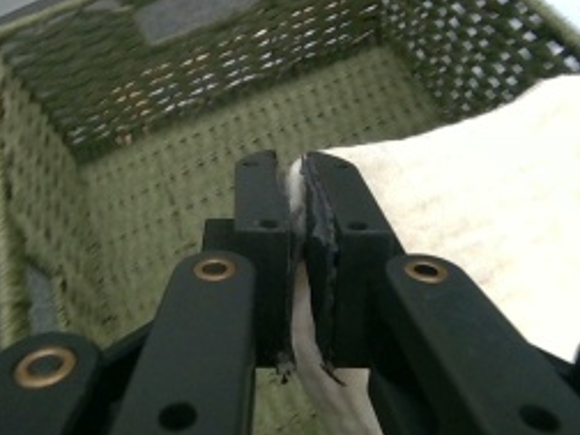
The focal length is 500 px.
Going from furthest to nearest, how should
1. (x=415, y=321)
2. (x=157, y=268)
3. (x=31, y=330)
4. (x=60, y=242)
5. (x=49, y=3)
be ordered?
1. (x=49, y=3)
2. (x=157, y=268)
3. (x=60, y=242)
4. (x=31, y=330)
5. (x=415, y=321)

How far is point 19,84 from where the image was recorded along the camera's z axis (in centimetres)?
29.2

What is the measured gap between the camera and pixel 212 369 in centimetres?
5.8

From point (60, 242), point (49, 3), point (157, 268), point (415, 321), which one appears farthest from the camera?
point (49, 3)

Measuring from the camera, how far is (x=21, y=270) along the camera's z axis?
0.204m

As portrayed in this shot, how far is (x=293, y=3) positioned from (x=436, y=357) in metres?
0.320

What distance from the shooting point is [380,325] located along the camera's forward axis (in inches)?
3.27

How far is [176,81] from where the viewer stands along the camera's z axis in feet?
1.157

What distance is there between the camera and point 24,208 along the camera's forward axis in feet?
0.764

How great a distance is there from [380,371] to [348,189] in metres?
0.035

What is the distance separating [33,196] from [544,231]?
230 mm

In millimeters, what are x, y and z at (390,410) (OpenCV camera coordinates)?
(15, 29, 77)

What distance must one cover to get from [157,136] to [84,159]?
5.8 cm

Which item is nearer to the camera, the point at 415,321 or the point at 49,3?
the point at 415,321

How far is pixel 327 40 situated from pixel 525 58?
16.7 cm

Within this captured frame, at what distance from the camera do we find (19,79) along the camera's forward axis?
29.5cm

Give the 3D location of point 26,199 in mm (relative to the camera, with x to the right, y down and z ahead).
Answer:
(-131, -9, 239)

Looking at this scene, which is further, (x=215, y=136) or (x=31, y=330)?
(x=215, y=136)

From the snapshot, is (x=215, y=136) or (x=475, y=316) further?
(x=215, y=136)

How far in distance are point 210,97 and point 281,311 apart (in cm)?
31.1

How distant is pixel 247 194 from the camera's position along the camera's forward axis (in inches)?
3.86

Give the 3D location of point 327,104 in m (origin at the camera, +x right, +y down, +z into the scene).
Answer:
(0.026, -0.081, 0.359)

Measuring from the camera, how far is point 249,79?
377 millimetres
